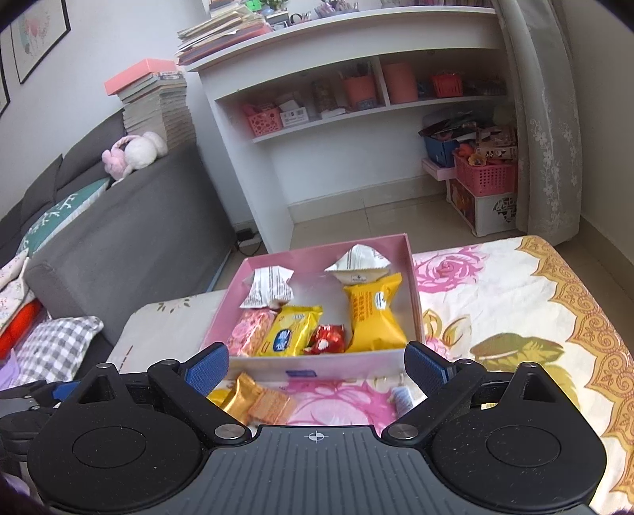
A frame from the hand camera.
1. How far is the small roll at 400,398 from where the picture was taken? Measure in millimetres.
about 245 millimetres
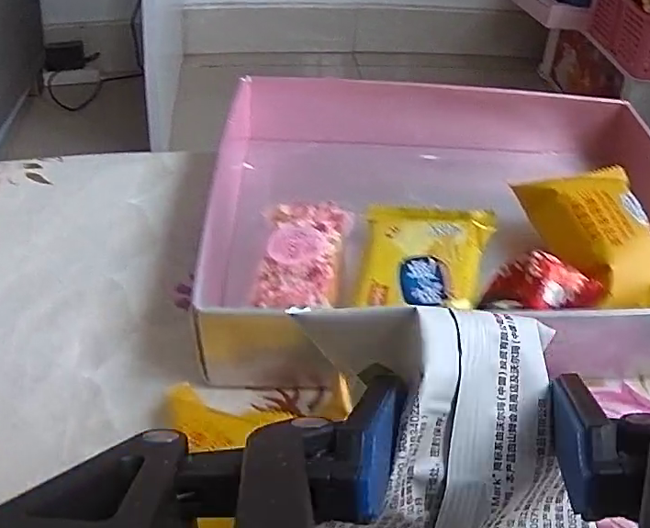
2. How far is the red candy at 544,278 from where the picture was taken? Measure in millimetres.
about 286 millimetres
